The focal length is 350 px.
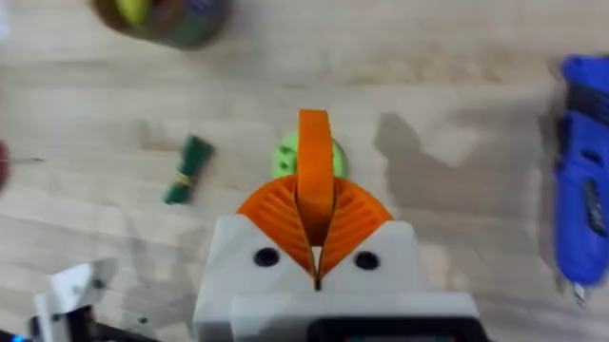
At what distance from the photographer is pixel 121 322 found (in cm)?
55.4

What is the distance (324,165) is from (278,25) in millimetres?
343

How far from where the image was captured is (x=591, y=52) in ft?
1.117

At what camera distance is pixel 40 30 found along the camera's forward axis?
580 millimetres

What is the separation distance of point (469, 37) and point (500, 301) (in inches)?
11.30

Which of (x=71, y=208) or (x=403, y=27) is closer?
(x=403, y=27)

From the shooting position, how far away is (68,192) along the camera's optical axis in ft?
1.897

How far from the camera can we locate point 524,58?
358mm

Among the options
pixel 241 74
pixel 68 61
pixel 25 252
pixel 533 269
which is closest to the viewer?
pixel 533 269

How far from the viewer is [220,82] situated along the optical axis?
0.475 m

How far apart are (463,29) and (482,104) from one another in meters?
0.084

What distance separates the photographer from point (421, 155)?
0.396 m

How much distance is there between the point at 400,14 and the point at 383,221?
1.086 feet

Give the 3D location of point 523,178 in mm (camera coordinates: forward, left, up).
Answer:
(363, -225, -13)

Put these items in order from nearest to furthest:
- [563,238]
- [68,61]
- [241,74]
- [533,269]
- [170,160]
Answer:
1. [563,238]
2. [533,269]
3. [241,74]
4. [170,160]
5. [68,61]

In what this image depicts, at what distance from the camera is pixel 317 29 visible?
16.79 inches

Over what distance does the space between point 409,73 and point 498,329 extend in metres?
0.297

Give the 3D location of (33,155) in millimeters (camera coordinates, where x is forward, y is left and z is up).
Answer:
(601, 476, 18)

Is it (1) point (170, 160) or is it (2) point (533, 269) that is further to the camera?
(1) point (170, 160)

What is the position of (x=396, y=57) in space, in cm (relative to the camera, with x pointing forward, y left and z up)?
(39.9, -10.0, 12.5)

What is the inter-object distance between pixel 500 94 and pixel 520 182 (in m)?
0.096

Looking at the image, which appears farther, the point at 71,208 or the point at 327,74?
the point at 71,208

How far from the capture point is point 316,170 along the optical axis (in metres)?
0.152
